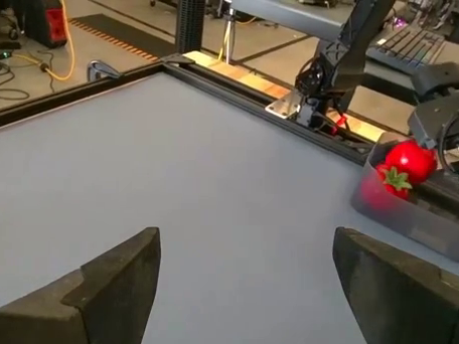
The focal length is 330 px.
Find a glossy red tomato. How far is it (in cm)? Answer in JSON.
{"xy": [414, 160], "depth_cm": 47.1}
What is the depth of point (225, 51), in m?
1.175
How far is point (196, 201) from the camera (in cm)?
46.6
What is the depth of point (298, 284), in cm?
38.8
